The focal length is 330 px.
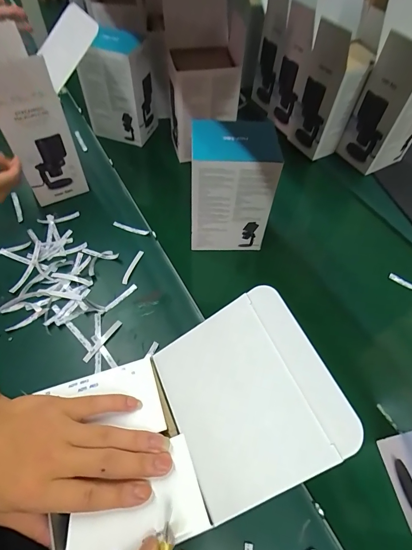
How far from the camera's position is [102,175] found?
2.699 feet

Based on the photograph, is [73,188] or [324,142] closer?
[73,188]

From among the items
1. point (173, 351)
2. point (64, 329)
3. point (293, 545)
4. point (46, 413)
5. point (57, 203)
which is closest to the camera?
point (46, 413)

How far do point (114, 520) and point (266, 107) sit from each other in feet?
3.525

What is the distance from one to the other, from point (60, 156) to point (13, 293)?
0.962 ft

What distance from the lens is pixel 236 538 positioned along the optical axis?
42.8cm

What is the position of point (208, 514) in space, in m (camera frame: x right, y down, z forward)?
(0.002, 0.185, 0.255)

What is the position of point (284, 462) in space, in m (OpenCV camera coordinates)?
(0.058, 0.138, 0.243)

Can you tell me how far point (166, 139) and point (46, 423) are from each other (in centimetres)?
79.8

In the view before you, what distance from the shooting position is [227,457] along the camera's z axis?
0.265 metres

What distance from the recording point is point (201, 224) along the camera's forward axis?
2.091 ft

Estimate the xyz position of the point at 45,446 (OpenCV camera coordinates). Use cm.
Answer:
(-12.3, 13.1, 25.5)

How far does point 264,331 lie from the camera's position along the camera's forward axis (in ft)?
0.921

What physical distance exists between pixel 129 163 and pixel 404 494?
91.4 cm

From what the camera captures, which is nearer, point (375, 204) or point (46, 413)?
point (46, 413)

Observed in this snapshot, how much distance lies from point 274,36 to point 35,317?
86.0 cm

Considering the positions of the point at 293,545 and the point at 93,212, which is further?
the point at 93,212

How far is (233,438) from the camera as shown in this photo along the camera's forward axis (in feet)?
0.879

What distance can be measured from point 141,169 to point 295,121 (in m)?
0.442

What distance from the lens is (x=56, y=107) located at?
59.3 centimetres

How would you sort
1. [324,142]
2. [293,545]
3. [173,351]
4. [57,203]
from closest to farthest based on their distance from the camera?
[173,351] < [293,545] < [57,203] < [324,142]

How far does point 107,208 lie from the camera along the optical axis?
75.6 cm

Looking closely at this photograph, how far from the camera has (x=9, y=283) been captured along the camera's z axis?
2.095ft
